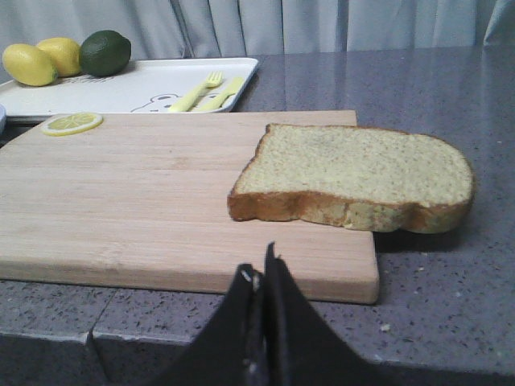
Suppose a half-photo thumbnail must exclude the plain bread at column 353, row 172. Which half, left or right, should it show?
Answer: left
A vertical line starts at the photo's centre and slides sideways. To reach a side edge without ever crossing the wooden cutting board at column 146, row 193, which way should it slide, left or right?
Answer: right
